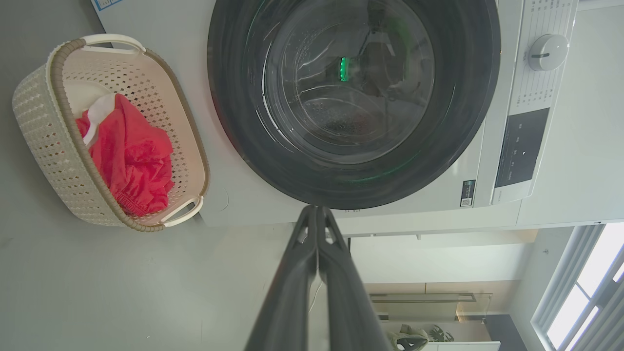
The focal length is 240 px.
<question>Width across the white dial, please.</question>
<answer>around 5.4 cm</answer>
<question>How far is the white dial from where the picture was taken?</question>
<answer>around 31.8 cm</answer>
